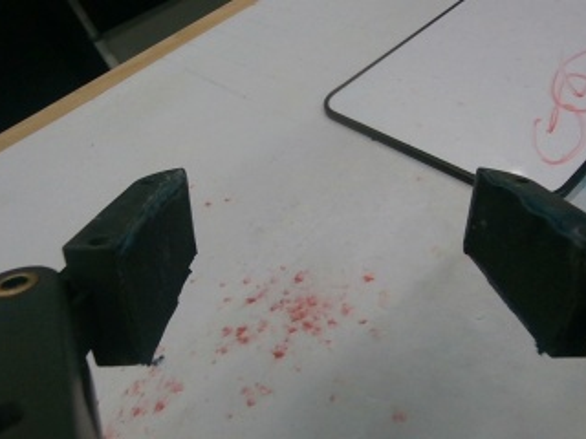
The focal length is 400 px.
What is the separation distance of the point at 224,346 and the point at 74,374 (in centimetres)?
12.2

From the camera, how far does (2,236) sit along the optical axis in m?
0.271

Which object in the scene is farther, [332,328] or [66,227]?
[66,227]

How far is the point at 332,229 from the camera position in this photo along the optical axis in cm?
19.9

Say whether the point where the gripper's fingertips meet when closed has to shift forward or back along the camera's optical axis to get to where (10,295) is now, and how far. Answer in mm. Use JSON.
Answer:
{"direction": "back", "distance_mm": 38}

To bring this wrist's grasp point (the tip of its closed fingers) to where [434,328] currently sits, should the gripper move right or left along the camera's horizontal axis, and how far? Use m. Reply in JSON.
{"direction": "right", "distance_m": 0.046}

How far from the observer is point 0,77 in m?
1.476

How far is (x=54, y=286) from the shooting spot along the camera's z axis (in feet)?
0.235

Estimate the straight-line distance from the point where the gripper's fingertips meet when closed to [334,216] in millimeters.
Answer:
97

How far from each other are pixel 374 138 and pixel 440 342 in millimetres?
128

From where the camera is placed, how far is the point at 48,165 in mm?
318

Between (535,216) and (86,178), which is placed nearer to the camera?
(535,216)

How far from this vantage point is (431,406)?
0.444 feet

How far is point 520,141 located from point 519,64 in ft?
0.241

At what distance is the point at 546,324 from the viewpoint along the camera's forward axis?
0.267 feet

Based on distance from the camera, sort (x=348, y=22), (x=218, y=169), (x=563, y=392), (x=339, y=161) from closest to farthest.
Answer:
(x=563, y=392) → (x=339, y=161) → (x=218, y=169) → (x=348, y=22)

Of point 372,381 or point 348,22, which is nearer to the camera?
point 372,381

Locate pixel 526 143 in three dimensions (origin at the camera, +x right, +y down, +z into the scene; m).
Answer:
(0.118, -0.039, 0.195)

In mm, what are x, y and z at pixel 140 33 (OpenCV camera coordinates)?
(-581, -710, 1535)

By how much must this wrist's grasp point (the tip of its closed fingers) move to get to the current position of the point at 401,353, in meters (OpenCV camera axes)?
(0.032, 0.056, 0.042)

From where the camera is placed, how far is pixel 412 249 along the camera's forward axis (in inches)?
7.02

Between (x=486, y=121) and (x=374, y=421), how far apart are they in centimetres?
16.5

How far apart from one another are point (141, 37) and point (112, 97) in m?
1.372

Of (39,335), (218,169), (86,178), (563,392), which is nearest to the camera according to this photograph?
(39,335)

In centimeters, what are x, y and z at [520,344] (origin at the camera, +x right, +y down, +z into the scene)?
(8.3, 4.6, 14.0)

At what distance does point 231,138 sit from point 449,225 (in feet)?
0.525

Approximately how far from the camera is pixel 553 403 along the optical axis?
0.126 m
